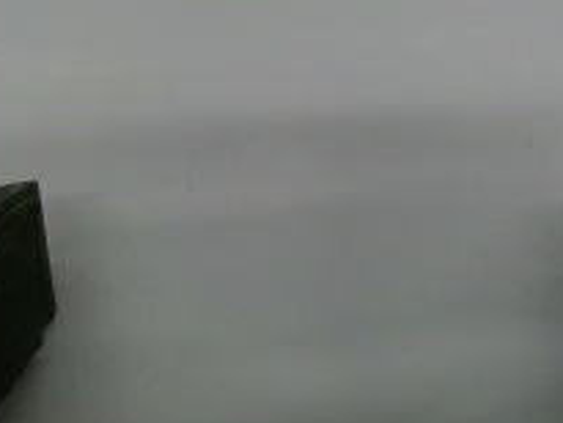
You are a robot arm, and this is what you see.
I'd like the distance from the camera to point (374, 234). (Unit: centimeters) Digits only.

10.6

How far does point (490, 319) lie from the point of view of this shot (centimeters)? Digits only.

10.0

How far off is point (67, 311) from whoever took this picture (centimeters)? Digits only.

10.1

